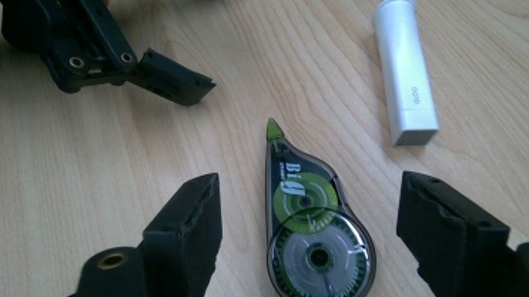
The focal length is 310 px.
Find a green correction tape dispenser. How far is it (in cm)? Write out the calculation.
Pixel: (321, 253)
Endpoints: (267, 217), (355, 217)
Size in pixels = 355 - 267 = 88 px
Real size ≈ 4.2 cm
Distance from the camera = focal length · real size / size in pixels = 310 · 4.2 / 88 = 14.8 cm
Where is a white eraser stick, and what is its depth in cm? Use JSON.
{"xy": [412, 113], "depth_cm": 15.7}
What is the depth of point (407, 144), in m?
0.17
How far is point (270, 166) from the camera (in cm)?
15.9
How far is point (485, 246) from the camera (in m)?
0.07
